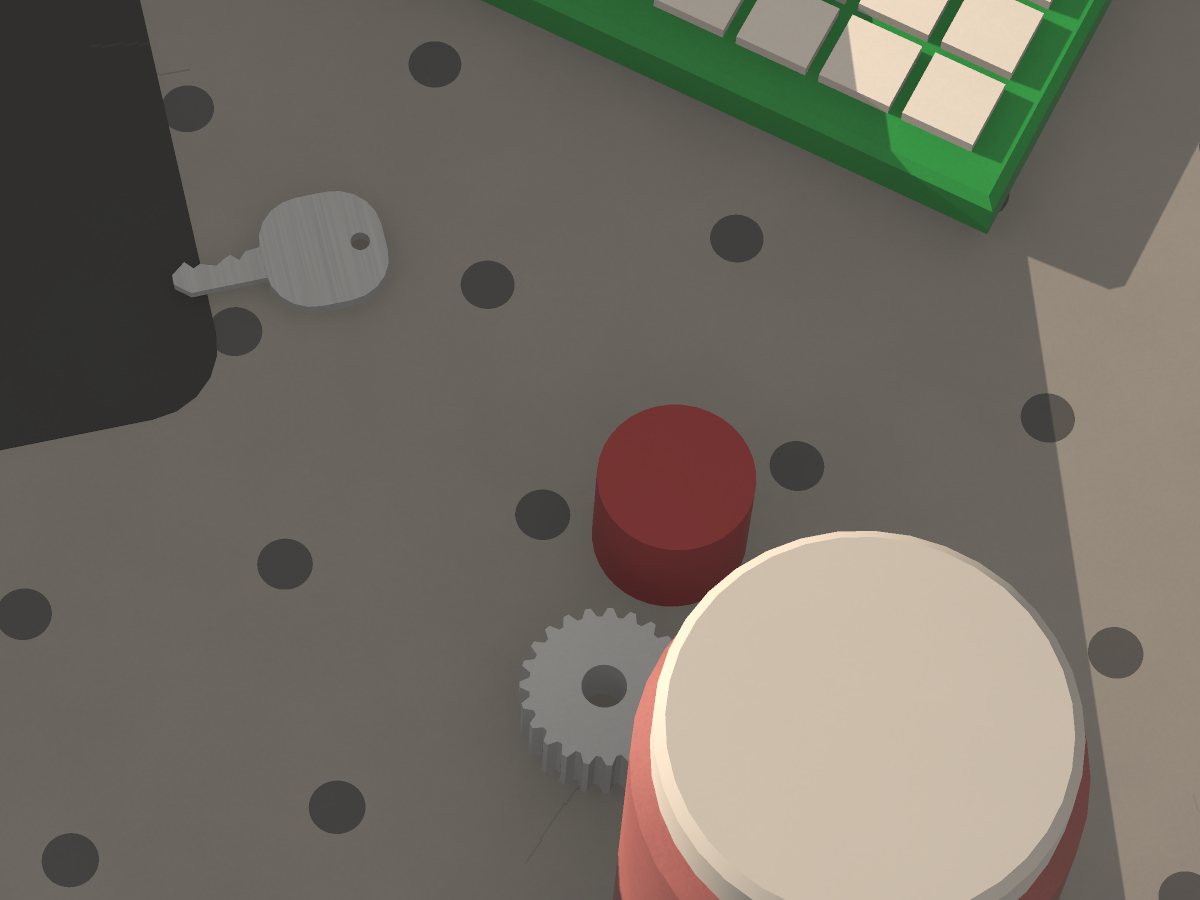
What depth does the camera see the gear located at [579, 676] at? Report lengths in m. No need to be exact.
approx. 0.92 m

Please report the distance between the lens and the key located at [305, 256]. Report lengths in m. No need to be exact.
approx. 0.97 m

Relative to the camera, is pixel [454, 69] farther off than pixel [982, 833]? True or false?
true

What's the range from the camera to pixel [630, 566]? Report lengths in m. No need to be exact.
approx. 0.93 m

If I drew a straight line from the gear located at [579, 676] to the cap located at [672, 504], how long would it be? Report lengths in m. No need to be exact.
approx. 0.04 m

What is the distance between the camera and the cap located at [672, 504]? Report lengths in m. No need to be exact.
approx. 0.92 m

